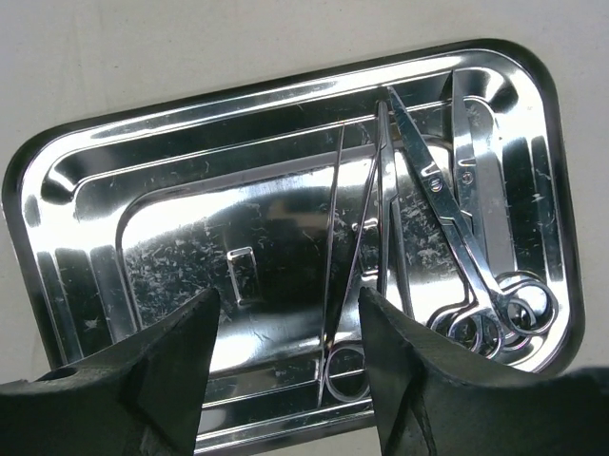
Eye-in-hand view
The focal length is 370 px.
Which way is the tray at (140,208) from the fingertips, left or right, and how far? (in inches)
Close to 2.7 inches to the left.

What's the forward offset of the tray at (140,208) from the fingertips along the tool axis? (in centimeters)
Approximately 4.0 centimeters.

